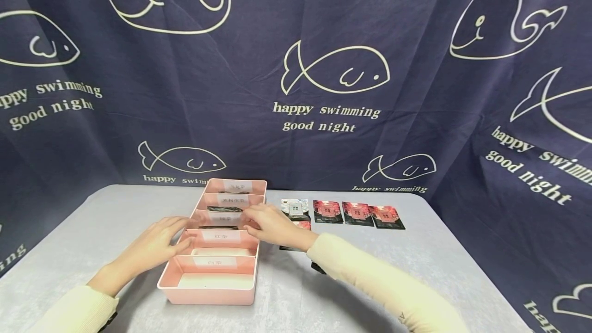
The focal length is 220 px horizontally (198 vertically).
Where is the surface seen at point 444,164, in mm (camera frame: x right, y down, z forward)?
(467, -5, 659)

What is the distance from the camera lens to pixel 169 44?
1.325 ft

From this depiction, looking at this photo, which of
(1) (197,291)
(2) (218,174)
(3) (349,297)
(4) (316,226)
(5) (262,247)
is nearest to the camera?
(1) (197,291)

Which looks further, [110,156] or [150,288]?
[110,156]

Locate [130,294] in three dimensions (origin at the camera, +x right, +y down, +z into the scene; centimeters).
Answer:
(-30.3, 26.8, 41.0)

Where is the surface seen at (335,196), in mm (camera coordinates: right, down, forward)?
(141, 106, 682)

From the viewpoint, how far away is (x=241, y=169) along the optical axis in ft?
2.021

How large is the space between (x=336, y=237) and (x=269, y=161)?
30.8 centimetres

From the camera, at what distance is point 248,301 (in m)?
0.402

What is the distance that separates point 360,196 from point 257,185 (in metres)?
0.328

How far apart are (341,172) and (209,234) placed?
0.394 m

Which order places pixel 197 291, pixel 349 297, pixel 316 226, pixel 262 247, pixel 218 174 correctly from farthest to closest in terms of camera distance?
pixel 218 174
pixel 316 226
pixel 262 247
pixel 349 297
pixel 197 291

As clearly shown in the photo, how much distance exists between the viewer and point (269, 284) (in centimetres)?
44.0

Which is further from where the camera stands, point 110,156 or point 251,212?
point 110,156

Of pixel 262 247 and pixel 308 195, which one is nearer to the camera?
pixel 262 247

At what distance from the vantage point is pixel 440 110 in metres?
0.556

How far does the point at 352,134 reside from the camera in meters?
0.557

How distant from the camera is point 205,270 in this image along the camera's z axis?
0.436 meters

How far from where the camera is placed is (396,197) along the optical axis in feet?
2.298

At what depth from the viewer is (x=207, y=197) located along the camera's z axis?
0.562m

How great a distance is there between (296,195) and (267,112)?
0.304m

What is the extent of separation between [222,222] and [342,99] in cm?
42.6

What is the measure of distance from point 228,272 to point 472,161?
0.641 meters
